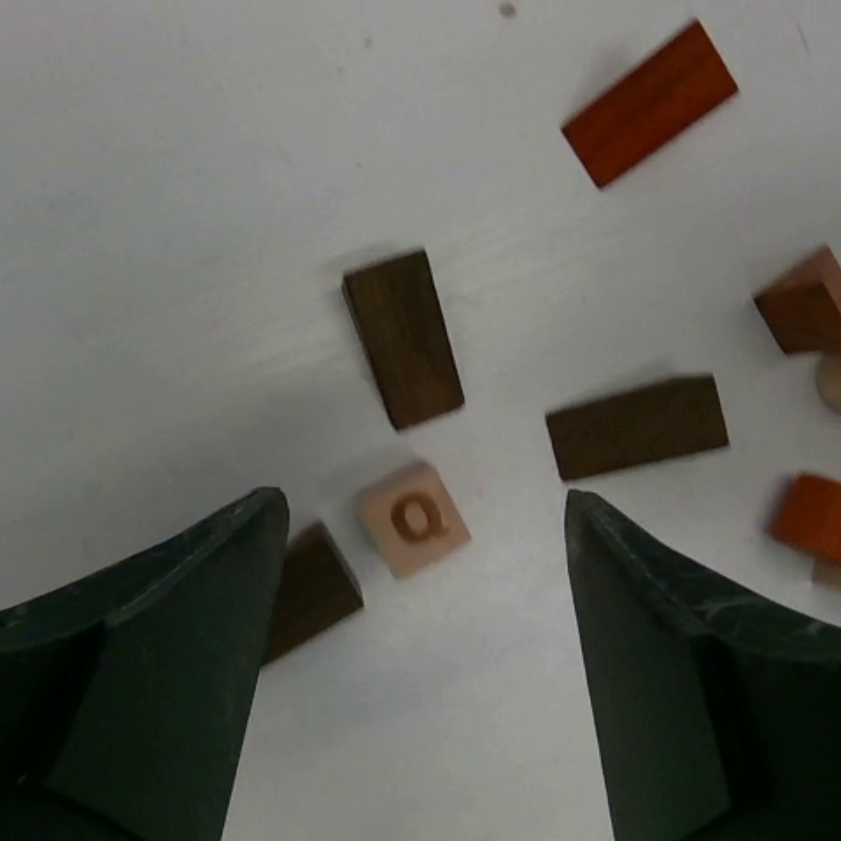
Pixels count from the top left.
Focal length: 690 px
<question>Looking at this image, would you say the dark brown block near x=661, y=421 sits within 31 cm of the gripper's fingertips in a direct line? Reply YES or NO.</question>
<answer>YES</answer>
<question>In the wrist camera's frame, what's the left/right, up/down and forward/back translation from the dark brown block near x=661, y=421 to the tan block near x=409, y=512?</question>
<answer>9.4 cm left, then 3.1 cm down, then 2.7 cm back</answer>
